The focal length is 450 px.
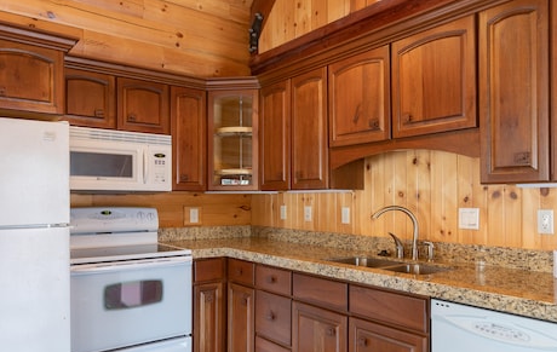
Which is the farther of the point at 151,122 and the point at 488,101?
the point at 151,122

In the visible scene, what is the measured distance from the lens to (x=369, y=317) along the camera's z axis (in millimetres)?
2053

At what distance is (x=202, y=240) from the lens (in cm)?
360

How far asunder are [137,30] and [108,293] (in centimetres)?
198

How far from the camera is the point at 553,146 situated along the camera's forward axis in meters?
1.75

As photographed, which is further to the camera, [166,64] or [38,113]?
[166,64]

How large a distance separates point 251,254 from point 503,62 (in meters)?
1.76

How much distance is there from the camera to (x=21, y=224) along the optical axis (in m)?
2.27

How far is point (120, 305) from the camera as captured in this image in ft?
8.82

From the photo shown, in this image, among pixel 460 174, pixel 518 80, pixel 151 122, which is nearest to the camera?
pixel 518 80

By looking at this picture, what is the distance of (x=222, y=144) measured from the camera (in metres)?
3.46

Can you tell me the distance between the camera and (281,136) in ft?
10.4

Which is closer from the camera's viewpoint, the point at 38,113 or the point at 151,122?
the point at 38,113

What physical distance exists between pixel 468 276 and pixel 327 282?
0.69 meters

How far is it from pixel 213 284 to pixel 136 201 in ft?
2.86

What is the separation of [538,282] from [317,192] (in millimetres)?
1690

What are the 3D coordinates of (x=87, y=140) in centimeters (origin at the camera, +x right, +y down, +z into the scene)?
(-120, -22, 288)

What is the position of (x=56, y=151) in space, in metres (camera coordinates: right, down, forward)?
(-1.16, -0.12, 2.39)

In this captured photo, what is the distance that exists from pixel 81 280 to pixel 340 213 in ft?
5.49

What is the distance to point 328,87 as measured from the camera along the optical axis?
2.78 meters

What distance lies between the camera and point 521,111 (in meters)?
1.84

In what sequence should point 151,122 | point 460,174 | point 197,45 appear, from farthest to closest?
point 197,45 > point 151,122 > point 460,174

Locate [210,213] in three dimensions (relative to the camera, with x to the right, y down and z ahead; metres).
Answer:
(-0.56, 0.31, 3.71)
